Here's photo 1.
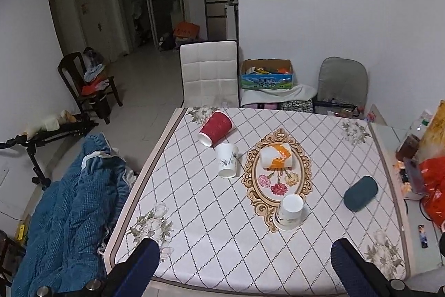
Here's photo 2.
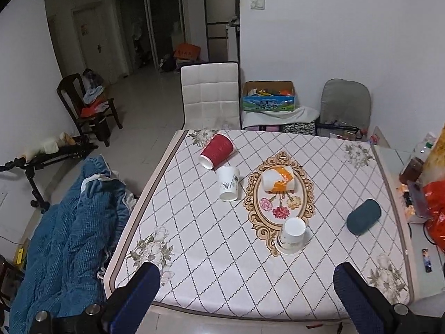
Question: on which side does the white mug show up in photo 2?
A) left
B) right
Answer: B

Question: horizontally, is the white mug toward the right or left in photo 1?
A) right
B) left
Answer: A

